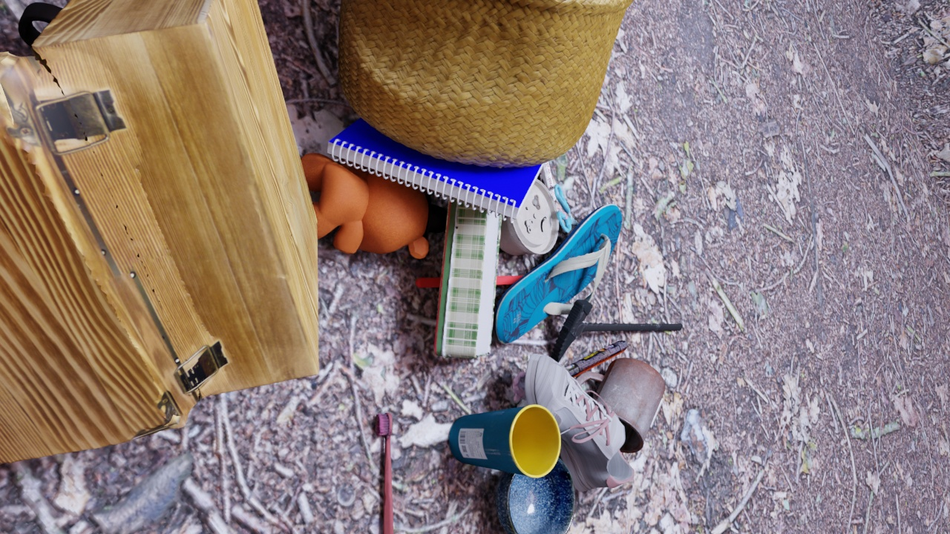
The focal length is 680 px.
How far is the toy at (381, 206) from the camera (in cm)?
75.1
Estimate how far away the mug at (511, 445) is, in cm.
78.8
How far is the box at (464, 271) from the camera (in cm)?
80.2
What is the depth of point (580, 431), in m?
0.820
